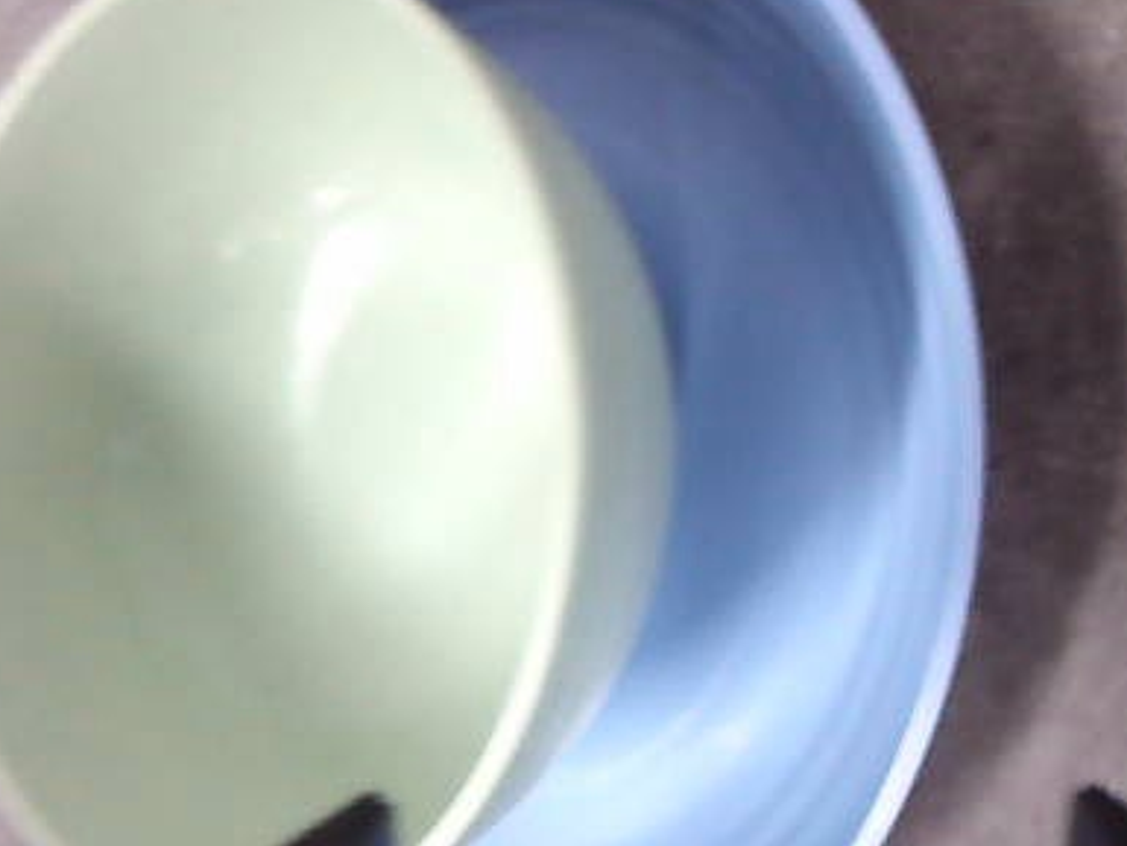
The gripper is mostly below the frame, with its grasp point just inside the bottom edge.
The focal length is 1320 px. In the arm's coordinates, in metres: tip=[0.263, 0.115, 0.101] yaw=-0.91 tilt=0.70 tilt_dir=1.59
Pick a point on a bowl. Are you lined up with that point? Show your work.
Bowl: pixel (288, 405)
Going straight down, the gripper lands at: (1028, 744)
Gap right in the image ≈ -0.138 m
Gap up in the image ≈ 0.053 m
Image right, in the arm's axes = (cos(yaw), sin(yaw)) = (cos(-0.91), sin(-0.91)) = (0.614, -0.790)
Image up, in the arm's axes = (-sin(yaw), cos(yaw)) = (0.790, 0.614)
Move = gap right × image right + gap up × image up = -0.138 × (0.614, -0.790) + 0.053 × (0.790, 0.614) = (-0.043, 0.142) m
Goal = tip + move = (0.263, 0.115) + (-0.043, 0.142) = (0.220, 0.257) m
Distance to move = √((-0.043)² + 0.142²) = 0.148 m
Lined up (within 0.02 m)? 0.148 ≥ 0.02, so no
